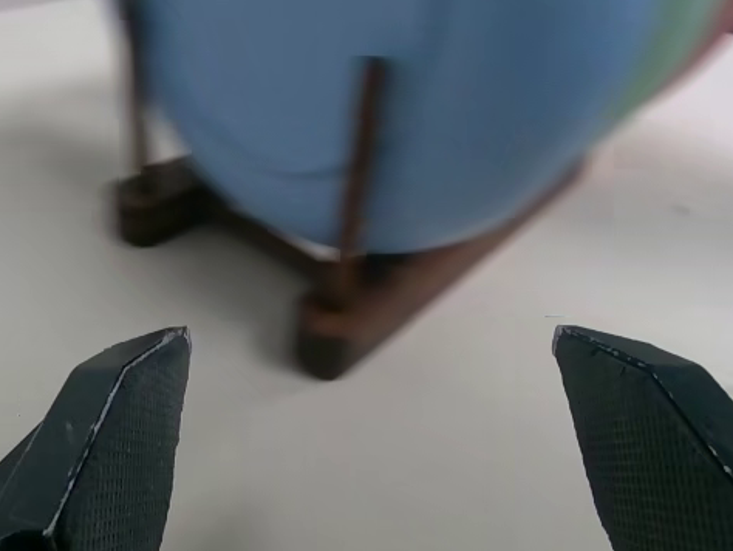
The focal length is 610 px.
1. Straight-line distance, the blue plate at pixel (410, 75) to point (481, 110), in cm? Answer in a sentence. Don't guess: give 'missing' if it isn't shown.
A straight line from the blue plate at pixel (410, 75) to point (481, 110) would be 1.9 cm long.
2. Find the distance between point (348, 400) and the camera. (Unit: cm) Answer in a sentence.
The distance between the camera and point (348, 400) comes out to 18.9 cm.
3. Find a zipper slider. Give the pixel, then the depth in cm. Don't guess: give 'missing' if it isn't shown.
missing
